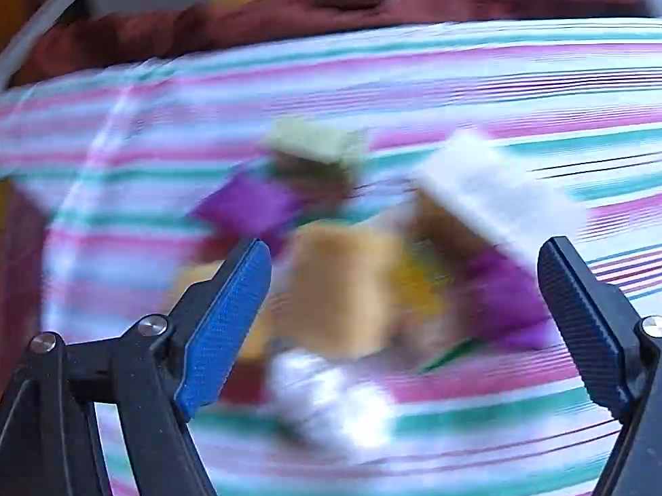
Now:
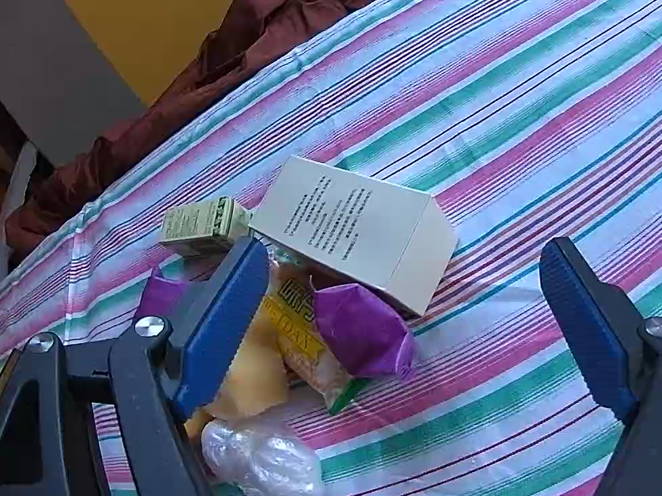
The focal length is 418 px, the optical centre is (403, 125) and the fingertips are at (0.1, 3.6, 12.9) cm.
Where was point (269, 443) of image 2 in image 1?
[351, 389]
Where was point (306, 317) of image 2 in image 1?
[431, 275]
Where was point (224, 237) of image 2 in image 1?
[343, 169]
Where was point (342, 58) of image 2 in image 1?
[487, 56]
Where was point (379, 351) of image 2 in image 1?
[522, 325]
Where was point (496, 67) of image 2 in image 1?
[623, 132]
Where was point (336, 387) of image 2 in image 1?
[439, 348]
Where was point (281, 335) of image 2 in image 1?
[399, 285]
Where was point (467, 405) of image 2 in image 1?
[546, 395]
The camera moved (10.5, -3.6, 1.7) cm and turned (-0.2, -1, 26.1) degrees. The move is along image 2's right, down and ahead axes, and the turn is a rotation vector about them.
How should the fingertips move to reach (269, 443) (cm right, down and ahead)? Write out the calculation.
Match in image 1: (351, 389)
Lens distortion: too large to triangulate
Depth ≈ 15.4 cm
Right of the camera ≈ -6.6 cm
Down from the camera ≈ 15.7 cm
Offset = (right, down, depth) − fingertips = (-6.6, 15.7, 15.4) − (0.1, 3.6, 12.9) = (-6.7, 12.1, 2.5) cm
Between the fingers? no
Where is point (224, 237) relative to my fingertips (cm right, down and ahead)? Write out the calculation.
Match in image 1: (343, 169)
Lens distortion: too large to triangulate
Depth ≈ 25.7 cm
Right of the camera ≈ -12.1 cm
Down from the camera ≈ 7.6 cm
Offset = (right, down, depth) − fingertips = (-12.1, 7.6, 25.7) − (0.1, 3.6, 12.9) = (-12.2, 4.0, 12.8) cm
Between the fingers? no
